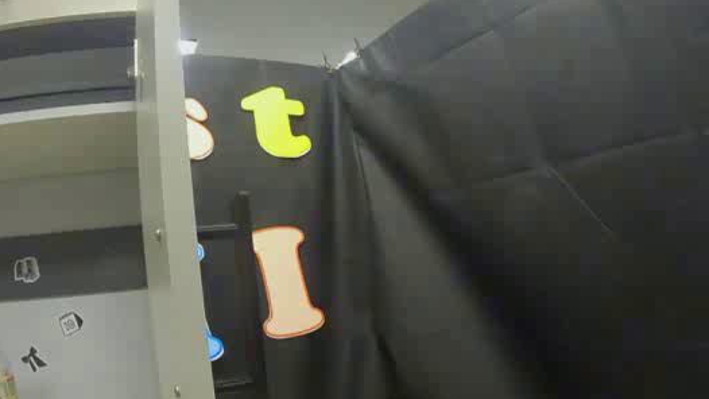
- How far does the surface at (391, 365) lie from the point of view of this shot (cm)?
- 105 cm
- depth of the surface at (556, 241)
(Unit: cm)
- 76 cm
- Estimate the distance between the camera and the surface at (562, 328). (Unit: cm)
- 73 cm
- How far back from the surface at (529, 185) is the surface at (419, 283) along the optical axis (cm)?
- 23 cm
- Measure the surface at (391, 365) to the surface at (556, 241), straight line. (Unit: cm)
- 57 cm
